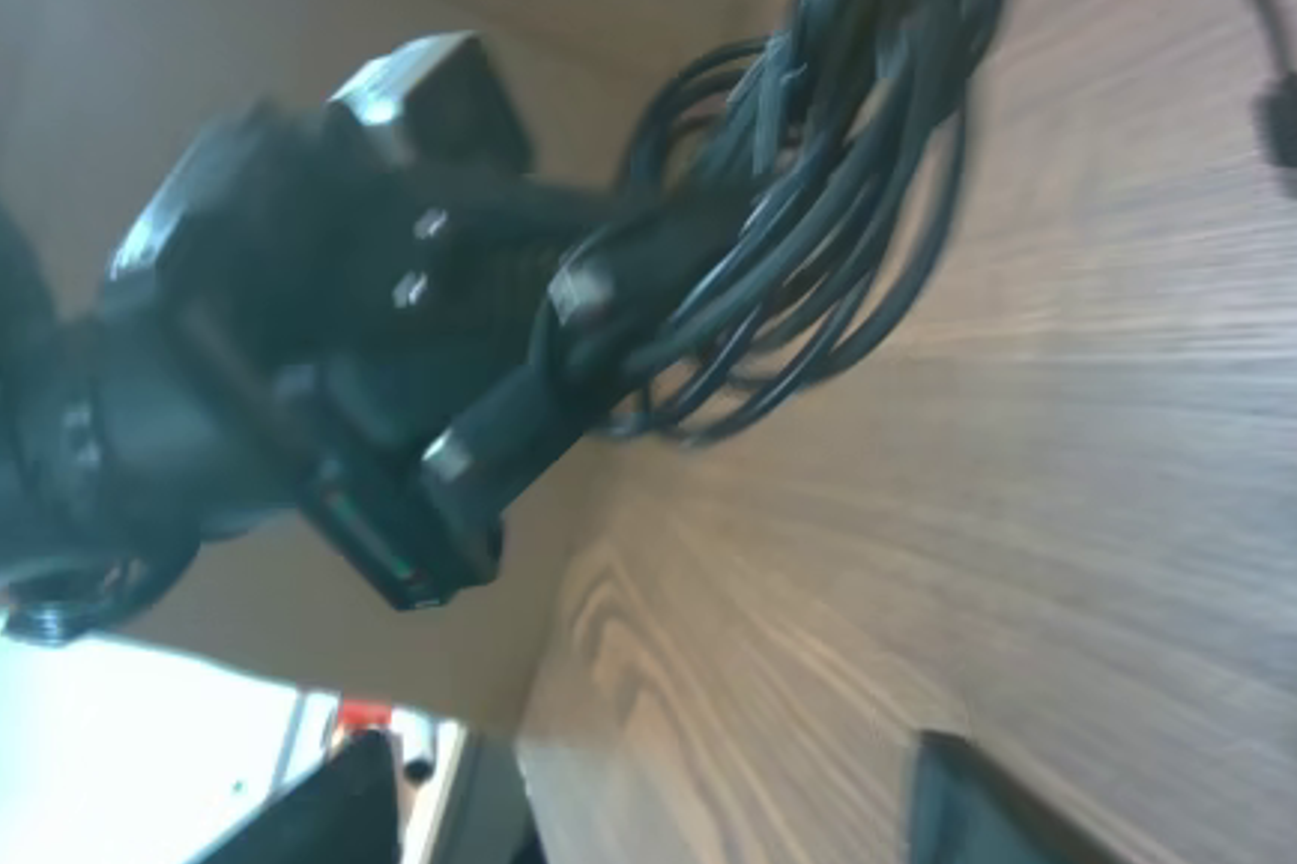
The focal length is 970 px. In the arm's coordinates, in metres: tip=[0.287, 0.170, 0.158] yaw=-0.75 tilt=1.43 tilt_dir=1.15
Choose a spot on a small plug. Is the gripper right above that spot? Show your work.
Small plug: at (1292, 109)
Where the gripper would land: right of the picture
Gap right in the picture ≈ 0.036 m (as if seen from straight overhead; perspective puts the point's pixel left of the landing spot)
Gap up in the picture ≈ 0.208 m
Picture right, in the arm's axes = (cos(yaw), sin(yaw)) = (cos(-0.75), sin(-0.75)) = (0.732, -0.682)
Picture up, in the arm's axes = (-sin(yaw), cos(yaw)) = (0.682, 0.732)
Move = gap right × picture right + gap up × picture up = 0.036 × (0.732, -0.682) + 0.208 × (0.682, 0.732) = (0.168, 0.128) m
New position = tip + move = (0.287, 0.170) + (0.168, 0.128) = (0.455, 0.298) m
Length of the move = √(0.168² + 0.128²) = 0.211 m
Lined up (within 0.02 m)? 0.211 ≥ 0.02, so no
